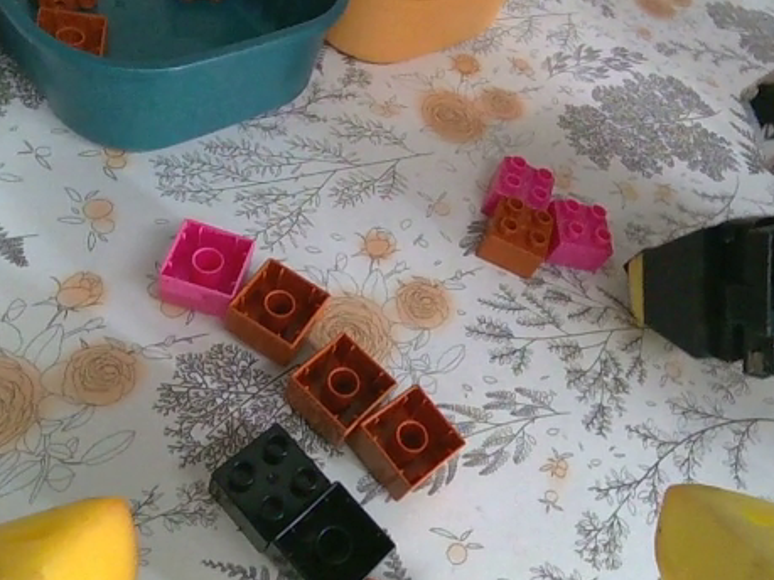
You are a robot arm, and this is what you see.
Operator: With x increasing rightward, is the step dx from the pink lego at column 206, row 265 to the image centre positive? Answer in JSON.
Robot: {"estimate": "yes"}
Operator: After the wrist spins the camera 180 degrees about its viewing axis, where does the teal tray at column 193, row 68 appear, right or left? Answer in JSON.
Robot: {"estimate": "right"}
